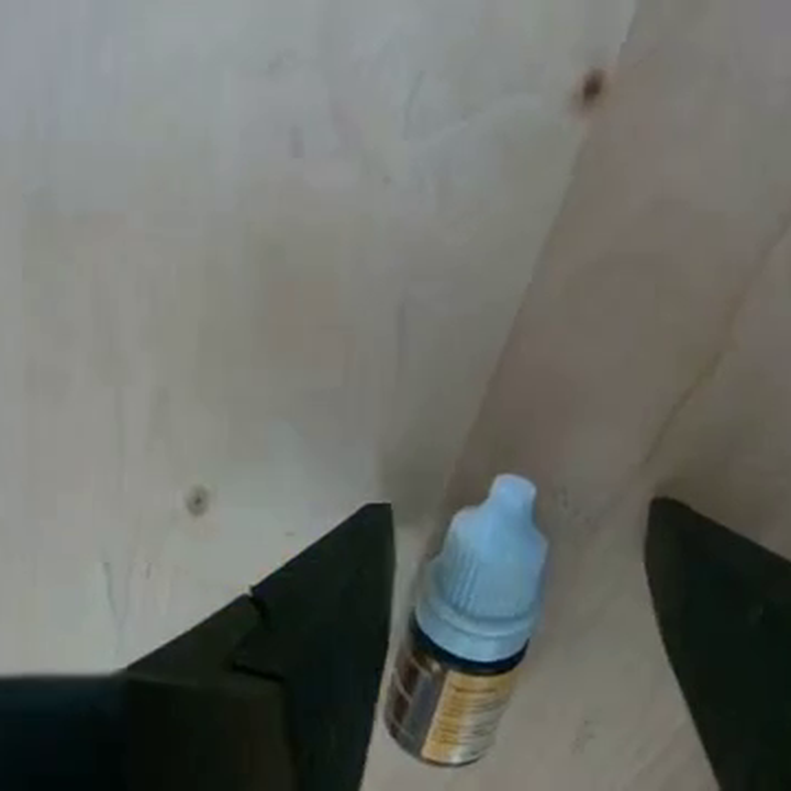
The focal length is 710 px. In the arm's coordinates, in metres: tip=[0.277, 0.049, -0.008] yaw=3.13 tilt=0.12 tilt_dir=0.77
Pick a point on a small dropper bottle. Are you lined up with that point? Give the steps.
Small dropper bottle: at (471, 627)
Going straight down, the gripper lands at: (515, 527)
Gap right in the picture ≈ -0.006 m
Gap up in the picture ≈ -0.001 m
Picture right, in the arm's axes = (cos(yaw), sin(yaw)) = (cos(3.13), sin(3.13)) = (-1.000, 0.012)
Picture up, in the arm's axes = (-sin(yaw), cos(yaw)) = (-0.012, -1.000)
Move = gap right × picture right + gap up × picture up = -0.006 × (-1.000, 0.012) + (-0.001) × (-0.012, -1.000) = (0.006, 0.001) m
New position = tip + move = (0.277, 0.049) + (0.006, 0.001) = (0.283, 0.050) m
Length of the move = √(0.006² + 0.001²) = 0.006 m
Lined up (within 0.02 m)? 0.006 < 0.02, so yes
